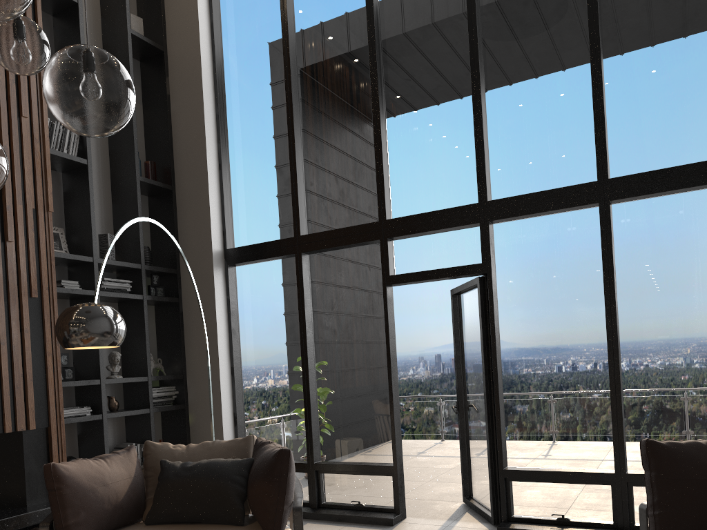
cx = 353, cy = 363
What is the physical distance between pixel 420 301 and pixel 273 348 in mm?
18153

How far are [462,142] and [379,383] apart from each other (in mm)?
2073

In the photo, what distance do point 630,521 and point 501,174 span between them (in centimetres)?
272

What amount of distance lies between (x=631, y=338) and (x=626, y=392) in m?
0.38

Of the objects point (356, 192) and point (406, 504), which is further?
point (406, 504)

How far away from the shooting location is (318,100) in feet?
17.8

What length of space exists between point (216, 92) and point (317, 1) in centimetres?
126

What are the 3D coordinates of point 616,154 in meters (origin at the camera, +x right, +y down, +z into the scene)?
(1.86, -1.48, 4.26)

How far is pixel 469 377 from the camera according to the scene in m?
5.28

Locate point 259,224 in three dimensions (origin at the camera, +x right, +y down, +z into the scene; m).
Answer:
(-0.90, -1.33, 5.78)

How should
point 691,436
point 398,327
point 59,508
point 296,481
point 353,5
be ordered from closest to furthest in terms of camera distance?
point 59,508 → point 296,481 → point 691,436 → point 353,5 → point 398,327

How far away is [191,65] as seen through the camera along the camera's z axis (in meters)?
5.78

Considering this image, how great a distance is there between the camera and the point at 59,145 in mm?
4899

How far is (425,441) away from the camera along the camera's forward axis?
9.89 m

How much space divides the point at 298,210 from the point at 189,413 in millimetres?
2224

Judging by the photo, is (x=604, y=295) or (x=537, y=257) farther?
(x=537, y=257)

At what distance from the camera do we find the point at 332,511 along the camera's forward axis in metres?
5.27

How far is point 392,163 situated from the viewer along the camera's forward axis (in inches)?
200

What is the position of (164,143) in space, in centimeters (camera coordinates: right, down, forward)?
(-185, -215, 592)

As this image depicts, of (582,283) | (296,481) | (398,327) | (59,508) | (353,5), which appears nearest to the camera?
(59,508)

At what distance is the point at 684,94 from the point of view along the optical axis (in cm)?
406

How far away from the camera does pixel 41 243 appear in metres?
4.46

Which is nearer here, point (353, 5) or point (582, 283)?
point (582, 283)
